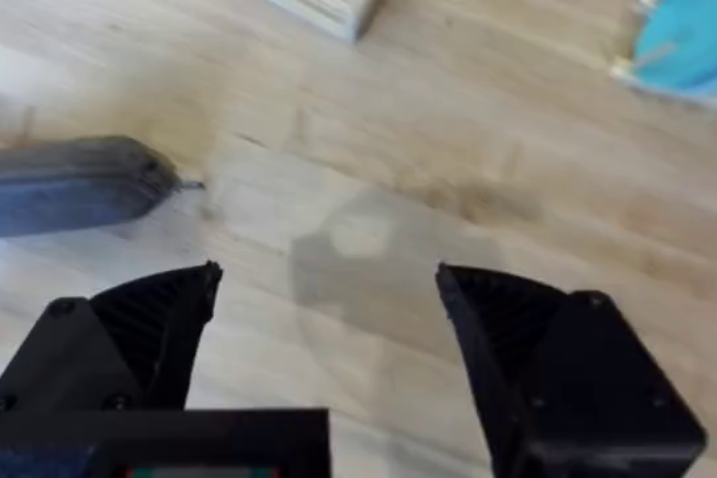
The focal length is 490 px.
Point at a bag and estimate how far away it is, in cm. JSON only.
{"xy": [32, 189], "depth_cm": 38.5}
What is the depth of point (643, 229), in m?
0.47
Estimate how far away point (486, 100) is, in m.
0.47
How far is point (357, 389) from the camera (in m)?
0.48
